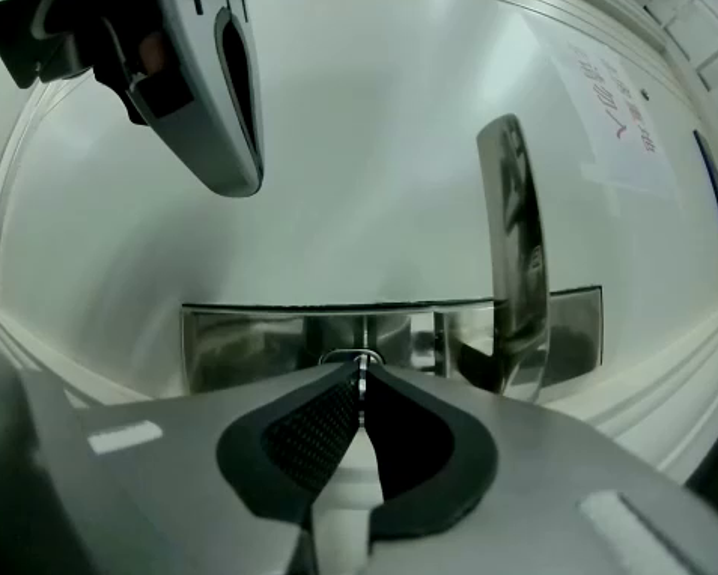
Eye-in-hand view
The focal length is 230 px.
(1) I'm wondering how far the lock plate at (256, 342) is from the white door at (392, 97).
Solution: 8.5 in
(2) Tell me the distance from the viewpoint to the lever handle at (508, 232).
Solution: 3.3 in
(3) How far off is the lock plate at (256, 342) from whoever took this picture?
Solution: 5.6 in
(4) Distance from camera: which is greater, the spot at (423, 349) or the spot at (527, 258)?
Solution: the spot at (423, 349)
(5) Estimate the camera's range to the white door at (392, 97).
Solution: 5.8 in
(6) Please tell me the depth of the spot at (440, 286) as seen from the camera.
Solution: 5.7 in
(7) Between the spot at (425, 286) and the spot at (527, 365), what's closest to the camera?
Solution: the spot at (527, 365)
